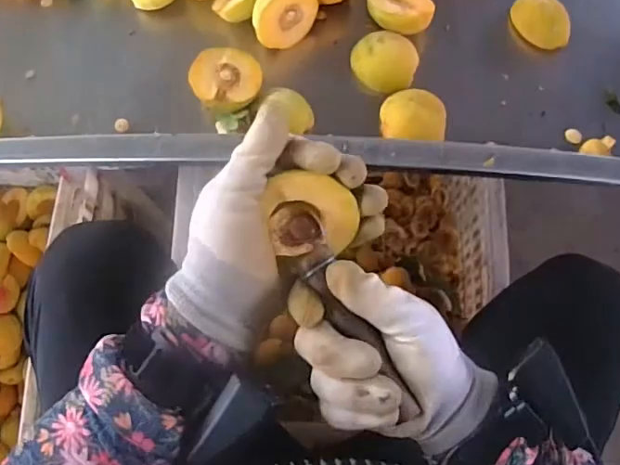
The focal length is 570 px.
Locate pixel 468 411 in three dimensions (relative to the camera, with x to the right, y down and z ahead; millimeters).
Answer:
(101, 108, 333)

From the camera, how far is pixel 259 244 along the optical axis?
0.318m

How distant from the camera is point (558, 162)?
0.426 metres

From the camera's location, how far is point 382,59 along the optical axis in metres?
0.475

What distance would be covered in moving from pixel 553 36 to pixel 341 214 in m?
0.326

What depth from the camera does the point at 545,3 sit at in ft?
1.597

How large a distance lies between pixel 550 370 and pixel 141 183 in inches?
18.57

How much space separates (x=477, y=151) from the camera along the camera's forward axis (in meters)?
0.430

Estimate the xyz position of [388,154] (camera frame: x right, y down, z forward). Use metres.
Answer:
(0.060, -0.059, 0.429)

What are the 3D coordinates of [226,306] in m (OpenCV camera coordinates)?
(-0.047, 0.042, 0.322)

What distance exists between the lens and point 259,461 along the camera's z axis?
0.420m

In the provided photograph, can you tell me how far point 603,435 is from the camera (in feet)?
1.406

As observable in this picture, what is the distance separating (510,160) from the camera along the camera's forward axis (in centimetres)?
42.7

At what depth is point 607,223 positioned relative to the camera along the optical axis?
0.874m
